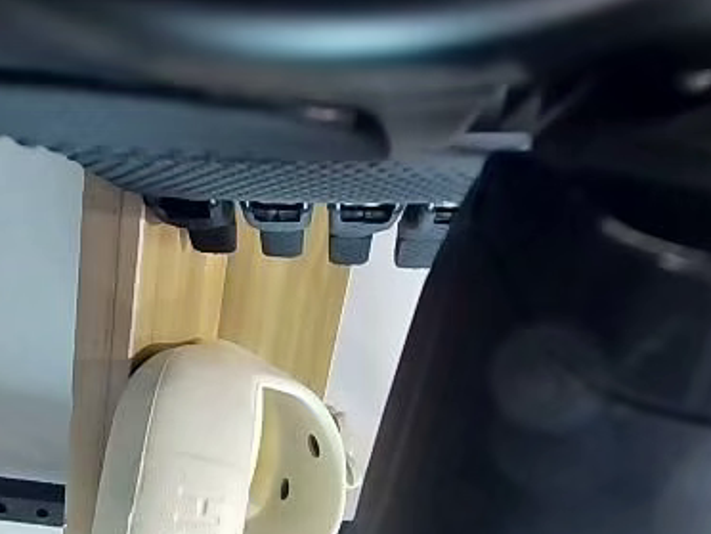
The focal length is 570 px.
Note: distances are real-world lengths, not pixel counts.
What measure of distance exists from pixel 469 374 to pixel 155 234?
0.088m

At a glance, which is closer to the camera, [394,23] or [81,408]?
[394,23]

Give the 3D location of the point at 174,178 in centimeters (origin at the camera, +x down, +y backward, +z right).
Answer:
(-1.2, -7.9, -2.5)

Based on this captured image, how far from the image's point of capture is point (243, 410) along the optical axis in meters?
0.132

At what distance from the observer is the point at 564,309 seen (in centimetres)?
5.0

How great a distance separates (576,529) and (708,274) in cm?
2.4

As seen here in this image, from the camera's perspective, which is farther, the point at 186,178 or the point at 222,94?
the point at 186,178

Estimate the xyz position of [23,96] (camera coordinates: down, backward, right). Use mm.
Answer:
(-17, -58, -34)

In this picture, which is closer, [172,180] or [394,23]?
[394,23]

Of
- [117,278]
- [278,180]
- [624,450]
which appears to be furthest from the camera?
[117,278]

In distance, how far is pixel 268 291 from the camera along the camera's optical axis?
0.331 m

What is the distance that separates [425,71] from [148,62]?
25mm

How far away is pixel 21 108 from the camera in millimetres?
60

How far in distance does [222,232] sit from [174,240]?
1.8 cm

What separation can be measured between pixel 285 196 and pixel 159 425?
0.224 feet

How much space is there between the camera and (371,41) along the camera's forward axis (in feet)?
0.165

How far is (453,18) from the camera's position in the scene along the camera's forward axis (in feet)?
0.159

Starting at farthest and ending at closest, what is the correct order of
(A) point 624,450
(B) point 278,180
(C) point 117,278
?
(C) point 117,278 > (B) point 278,180 > (A) point 624,450

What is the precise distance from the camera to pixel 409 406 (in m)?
0.061

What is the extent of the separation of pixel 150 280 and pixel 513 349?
96 millimetres

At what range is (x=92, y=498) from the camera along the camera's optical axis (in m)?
0.125

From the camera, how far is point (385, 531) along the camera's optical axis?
6.2 cm

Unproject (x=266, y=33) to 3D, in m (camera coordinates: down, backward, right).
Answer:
(-0.020, -0.050, -0.008)
